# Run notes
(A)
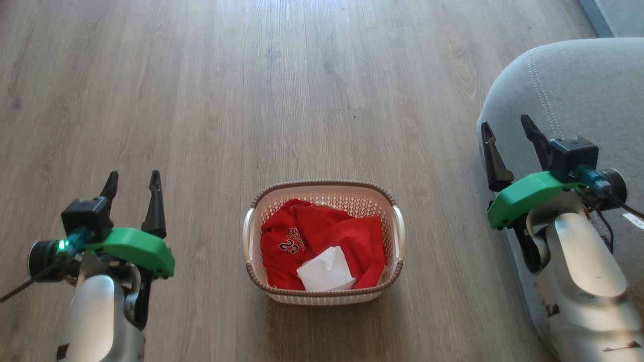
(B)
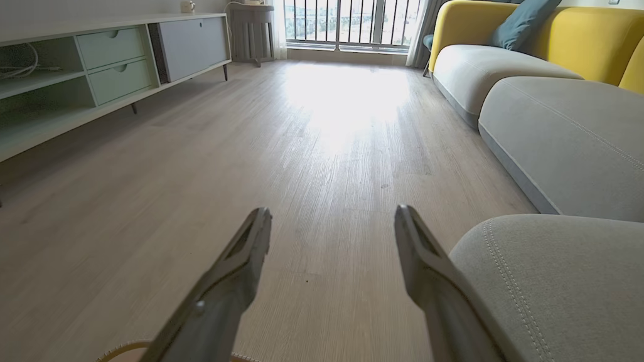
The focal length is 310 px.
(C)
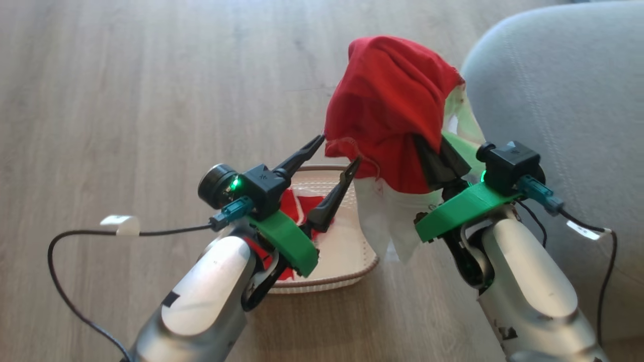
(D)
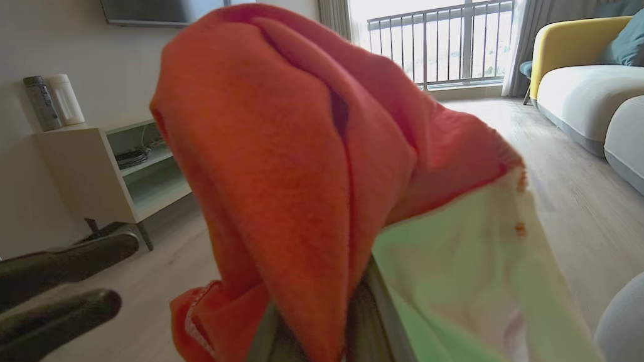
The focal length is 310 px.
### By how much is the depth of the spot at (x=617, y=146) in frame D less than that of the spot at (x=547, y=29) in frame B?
67 cm

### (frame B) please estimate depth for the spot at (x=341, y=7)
332 cm

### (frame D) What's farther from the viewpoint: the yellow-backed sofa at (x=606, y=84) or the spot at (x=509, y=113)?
the spot at (x=509, y=113)

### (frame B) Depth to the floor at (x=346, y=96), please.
223 cm

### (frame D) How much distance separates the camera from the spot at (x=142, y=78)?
155 cm

